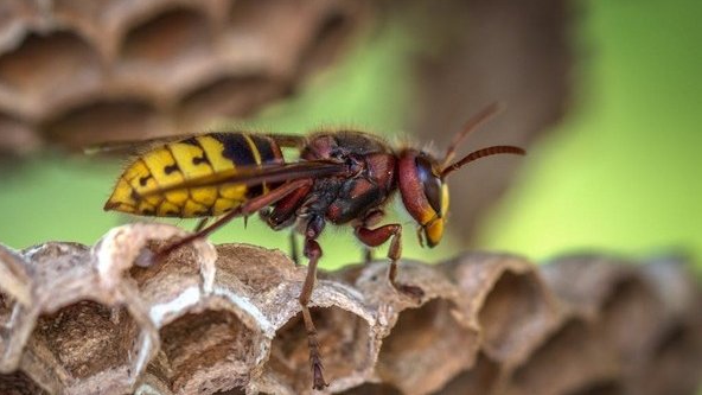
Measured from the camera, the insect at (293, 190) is 13.7 centimeters away.
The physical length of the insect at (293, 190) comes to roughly 3.2 centimeters.
